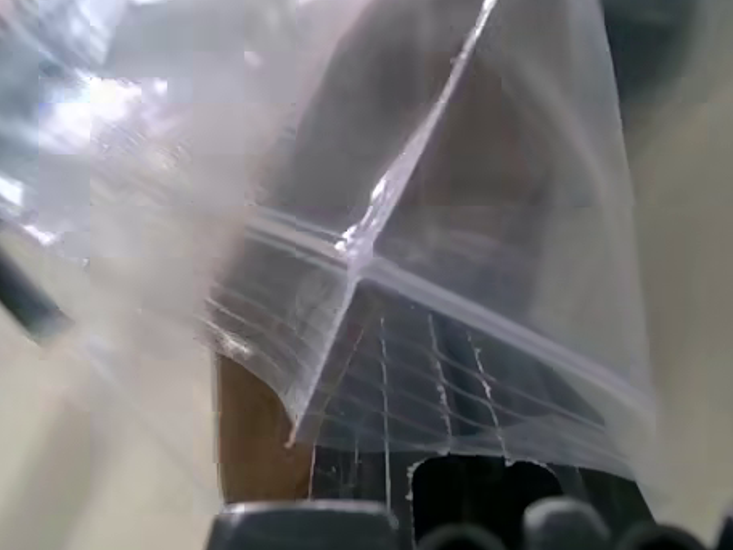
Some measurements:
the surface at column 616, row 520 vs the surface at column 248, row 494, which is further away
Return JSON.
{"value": "surface at column 248, row 494"}
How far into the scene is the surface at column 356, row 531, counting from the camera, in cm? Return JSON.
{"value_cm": 5.5}
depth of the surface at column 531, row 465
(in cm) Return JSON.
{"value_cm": 6.6}
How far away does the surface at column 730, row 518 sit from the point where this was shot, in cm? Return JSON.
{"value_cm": 5.4}
